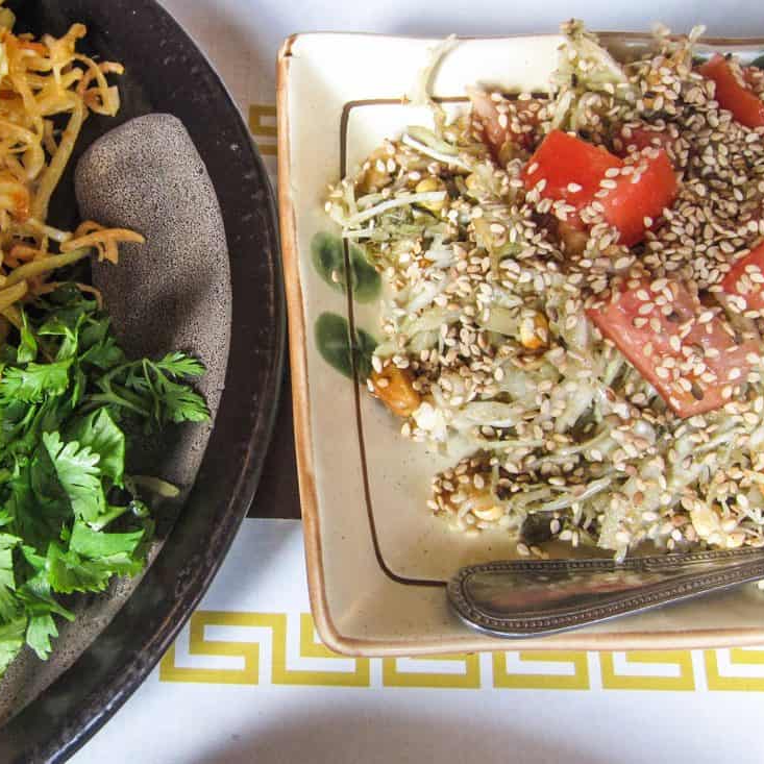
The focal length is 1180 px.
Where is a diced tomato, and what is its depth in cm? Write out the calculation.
Position in the image: (662, 350)
Edges: (613, 297), (728, 387)
Size in the image = √((728 - 613)² + (387 - 297)²) = 146 px
Real size ≈ 3.0 cm
Distance = focal length · real size / size in the image = 1180 · 3.0 / 146 = 24.2 cm
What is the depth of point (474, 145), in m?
0.273
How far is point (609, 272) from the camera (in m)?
0.249
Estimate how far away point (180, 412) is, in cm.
25.6
